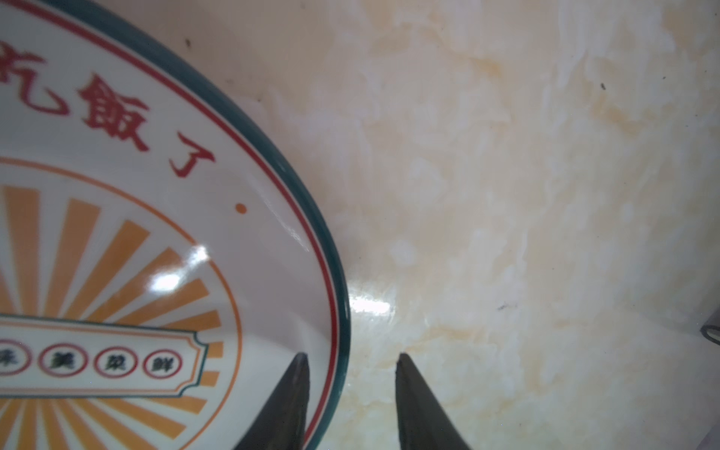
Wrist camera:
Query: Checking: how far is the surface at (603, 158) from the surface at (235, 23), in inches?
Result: My estimate is 7.9in.
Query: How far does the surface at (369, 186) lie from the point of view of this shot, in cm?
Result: Roughly 10.8cm.
